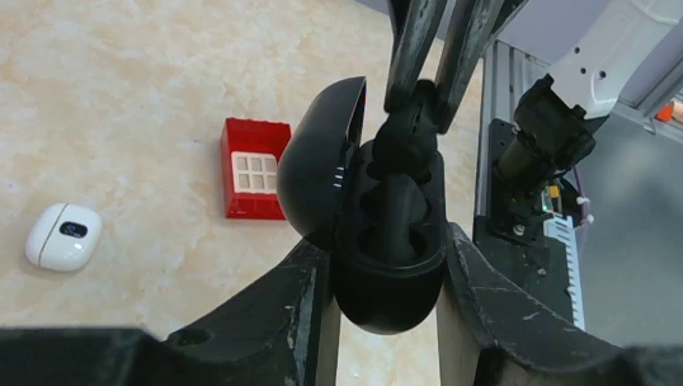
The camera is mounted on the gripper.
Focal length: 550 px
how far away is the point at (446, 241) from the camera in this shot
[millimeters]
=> about 121 mm
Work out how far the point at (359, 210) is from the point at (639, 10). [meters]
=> about 0.458 m
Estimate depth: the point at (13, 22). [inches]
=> about 22.5 in
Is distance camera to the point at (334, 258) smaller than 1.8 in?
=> no
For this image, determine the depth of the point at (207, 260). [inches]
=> about 18.8 in
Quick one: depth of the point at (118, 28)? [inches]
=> about 24.2 in
